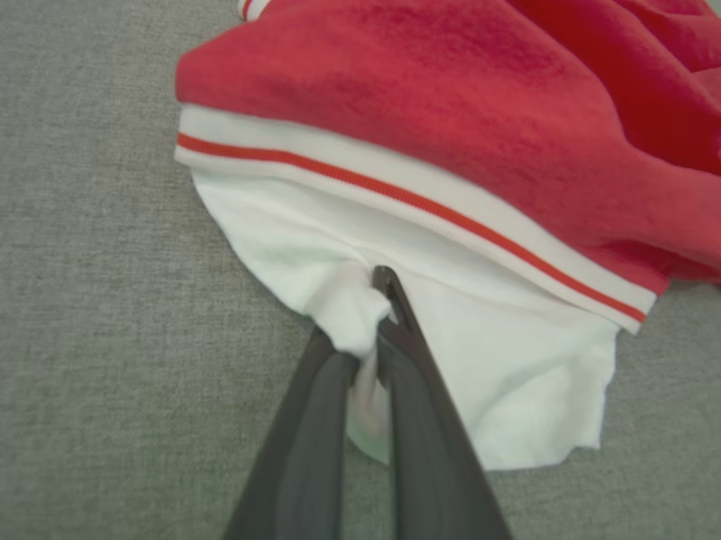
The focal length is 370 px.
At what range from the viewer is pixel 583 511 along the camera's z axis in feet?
0.350

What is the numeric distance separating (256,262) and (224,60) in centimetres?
5.5

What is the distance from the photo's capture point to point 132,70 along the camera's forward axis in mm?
128

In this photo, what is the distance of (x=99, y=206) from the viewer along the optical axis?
0.107 m

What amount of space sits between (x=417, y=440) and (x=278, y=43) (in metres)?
0.097

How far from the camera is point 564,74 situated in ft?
0.333

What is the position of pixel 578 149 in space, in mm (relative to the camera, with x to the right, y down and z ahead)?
(62, -34, 102)

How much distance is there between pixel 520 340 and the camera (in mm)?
112

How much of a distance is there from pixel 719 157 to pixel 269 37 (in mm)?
178

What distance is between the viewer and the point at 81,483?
84 mm

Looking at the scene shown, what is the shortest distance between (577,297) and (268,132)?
0.110m

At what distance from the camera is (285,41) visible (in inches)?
3.63

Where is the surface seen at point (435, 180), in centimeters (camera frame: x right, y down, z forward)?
(2.2, -2.6, 10.8)

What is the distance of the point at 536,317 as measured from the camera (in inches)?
4.62

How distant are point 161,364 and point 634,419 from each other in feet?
0.477

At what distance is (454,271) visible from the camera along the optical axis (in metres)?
0.115

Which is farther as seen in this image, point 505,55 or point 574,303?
point 574,303

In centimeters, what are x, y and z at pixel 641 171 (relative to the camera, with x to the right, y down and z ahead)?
(8.3, -2.9, 10.6)

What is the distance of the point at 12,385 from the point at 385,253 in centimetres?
10.2

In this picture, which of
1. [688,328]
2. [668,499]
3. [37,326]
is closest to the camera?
[37,326]

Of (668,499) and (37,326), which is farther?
(668,499)

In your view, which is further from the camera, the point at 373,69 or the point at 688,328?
the point at 688,328

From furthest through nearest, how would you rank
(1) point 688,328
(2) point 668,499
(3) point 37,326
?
1. (1) point 688,328
2. (2) point 668,499
3. (3) point 37,326
